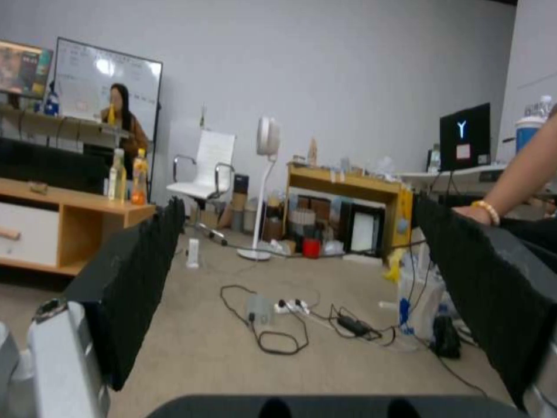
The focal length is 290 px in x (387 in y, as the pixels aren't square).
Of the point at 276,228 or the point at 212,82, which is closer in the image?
the point at 276,228

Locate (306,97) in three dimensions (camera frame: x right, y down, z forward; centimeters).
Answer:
(42.1, -125.5, 430.4)

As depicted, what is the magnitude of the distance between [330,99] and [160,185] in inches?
108.35

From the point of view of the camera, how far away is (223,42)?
4252mm

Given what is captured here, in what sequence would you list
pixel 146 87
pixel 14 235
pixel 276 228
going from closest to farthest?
1. pixel 14 235
2. pixel 276 228
3. pixel 146 87

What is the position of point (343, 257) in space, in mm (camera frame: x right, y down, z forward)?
(765, 430, 3373)

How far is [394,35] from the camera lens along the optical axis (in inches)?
172.46

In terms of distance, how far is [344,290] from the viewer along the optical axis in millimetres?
2253

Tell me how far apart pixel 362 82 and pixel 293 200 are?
1.84 m

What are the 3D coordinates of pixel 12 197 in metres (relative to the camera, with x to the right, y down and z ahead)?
(-1.177, -0.037, 1.258)

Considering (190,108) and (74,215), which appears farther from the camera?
(190,108)

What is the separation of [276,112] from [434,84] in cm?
251.5

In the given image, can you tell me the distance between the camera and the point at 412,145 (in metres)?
4.46

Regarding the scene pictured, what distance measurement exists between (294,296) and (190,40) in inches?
140.52

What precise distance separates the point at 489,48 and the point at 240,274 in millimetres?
4863

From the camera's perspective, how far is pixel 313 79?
4301 millimetres

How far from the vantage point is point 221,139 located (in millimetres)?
3259

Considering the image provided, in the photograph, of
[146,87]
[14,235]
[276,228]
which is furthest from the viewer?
[146,87]

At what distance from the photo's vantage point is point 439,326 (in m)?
1.54

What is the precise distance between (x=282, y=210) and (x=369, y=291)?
1510 mm

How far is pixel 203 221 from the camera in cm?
329.2

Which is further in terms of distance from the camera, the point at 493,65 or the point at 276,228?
the point at 493,65

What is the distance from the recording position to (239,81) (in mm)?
4275
